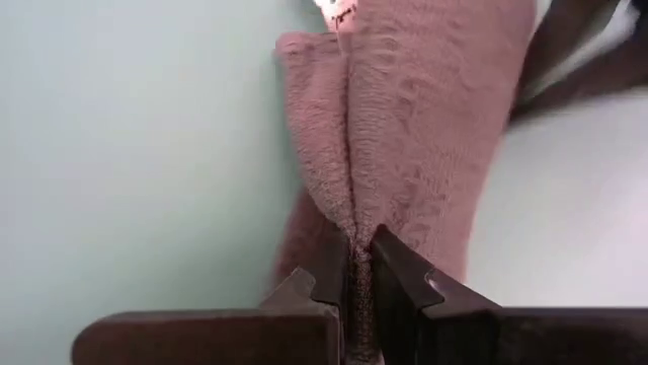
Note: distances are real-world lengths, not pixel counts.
Distance (the spot at column 582, row 188, the spot at column 54, row 265) = 0.285 m
Distance (the spot at column 477, row 246, the spot at column 68, row 306) = 0.183 m
Distance (the spot at column 379, row 243, the spot at column 326, row 181) = 0.030 m
closest between the spot at column 379, row 243 and the spot at column 477, row 246 = the spot at column 379, row 243
nearest pick (the spot at column 408, row 176, the spot at column 582, row 188) = the spot at column 408, row 176
the spot at column 68, row 306 observed depth = 0.111 m
